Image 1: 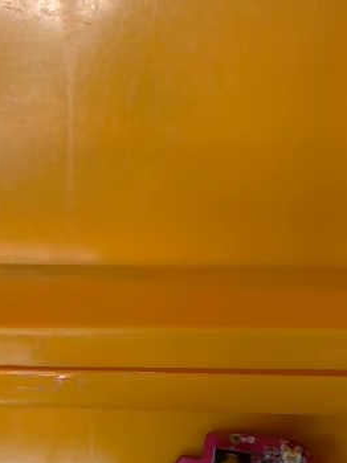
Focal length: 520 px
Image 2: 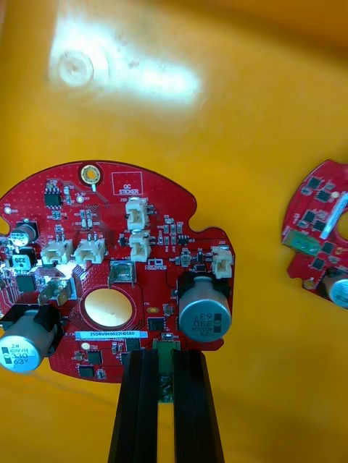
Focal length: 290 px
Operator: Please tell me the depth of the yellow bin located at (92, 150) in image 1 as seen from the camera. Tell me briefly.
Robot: Maybe 8.9 inches.
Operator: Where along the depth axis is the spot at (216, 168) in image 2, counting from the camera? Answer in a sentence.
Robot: The spot at (216, 168) in image 2 sits about 6.5 inches away.
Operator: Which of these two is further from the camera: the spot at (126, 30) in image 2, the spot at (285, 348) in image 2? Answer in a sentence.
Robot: That's the spot at (285, 348) in image 2.
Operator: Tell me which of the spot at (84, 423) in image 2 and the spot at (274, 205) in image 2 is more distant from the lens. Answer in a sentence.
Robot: The spot at (84, 423) in image 2 is further away.
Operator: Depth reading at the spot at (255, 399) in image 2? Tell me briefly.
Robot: 7.7 inches, roughly.
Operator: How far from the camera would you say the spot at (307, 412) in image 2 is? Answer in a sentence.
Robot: The depth is 7.6 inches.
